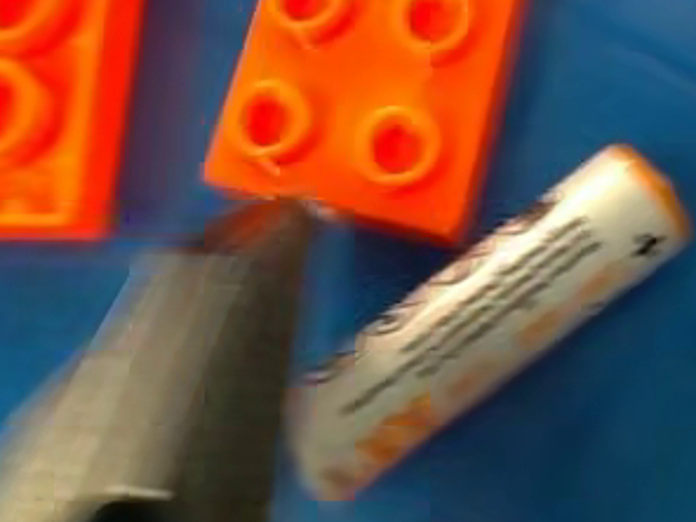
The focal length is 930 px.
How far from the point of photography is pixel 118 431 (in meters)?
0.065

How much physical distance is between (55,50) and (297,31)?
1.26 inches

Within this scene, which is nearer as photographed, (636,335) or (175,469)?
(175,469)

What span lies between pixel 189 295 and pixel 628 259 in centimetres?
4.8

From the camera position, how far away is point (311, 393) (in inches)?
4.11

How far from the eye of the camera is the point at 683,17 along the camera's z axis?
10.8 centimetres

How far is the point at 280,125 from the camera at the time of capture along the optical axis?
10.7 cm

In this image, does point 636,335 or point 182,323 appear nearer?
point 182,323

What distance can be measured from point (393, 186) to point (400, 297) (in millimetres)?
15

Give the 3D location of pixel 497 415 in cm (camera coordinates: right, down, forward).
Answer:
(1.7, 1.8, 10.9)

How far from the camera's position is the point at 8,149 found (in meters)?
0.111

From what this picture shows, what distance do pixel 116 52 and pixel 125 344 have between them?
56mm

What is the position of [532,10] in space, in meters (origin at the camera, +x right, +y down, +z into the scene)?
(0.023, -0.031, 0.111)

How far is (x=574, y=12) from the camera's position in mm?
110

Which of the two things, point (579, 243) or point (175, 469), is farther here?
point (579, 243)

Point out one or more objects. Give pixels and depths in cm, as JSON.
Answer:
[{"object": "battery", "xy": [485, 316], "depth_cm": 9.9}]

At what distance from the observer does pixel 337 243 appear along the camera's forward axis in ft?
0.369

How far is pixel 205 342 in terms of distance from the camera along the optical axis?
0.235ft
